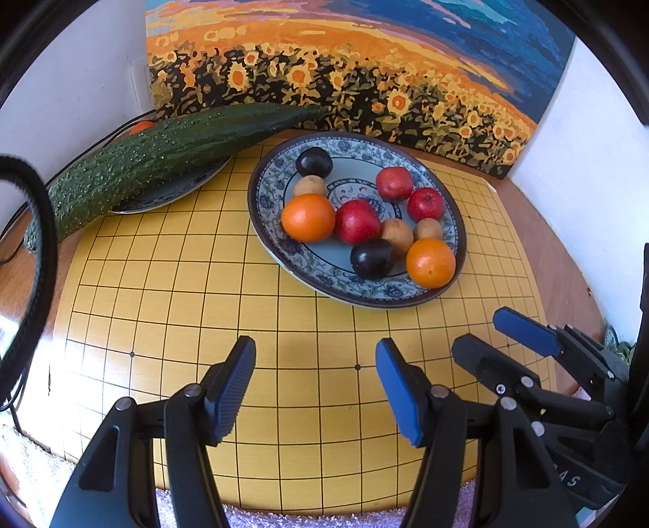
- the sunflower painting at pixel x=344, y=72 depth estimate: 19 centimetres
- lens-to-long dark green gourd at pixel x=162, y=158 distance: 14 centimetres
- the blue-patterned plate at pixel x=267, y=191 distance from viewpoint: 17 centimetres
- farther target (pixel x=284, y=161, the smaller plate at pixel x=179, y=194): pixel x=284, y=161
- nearer item, the orange fruit at pixel x=140, y=126 vs pixel x=159, y=178: pixel x=159, y=178
- pixel x=486, y=150 z distance from camera: 25 centimetres
- shallower of pixel x=252, y=431 and pixel x=219, y=297: pixel x=252, y=431
- range to the yellow gridded board at pixel x=182, y=284: 15 centimetres
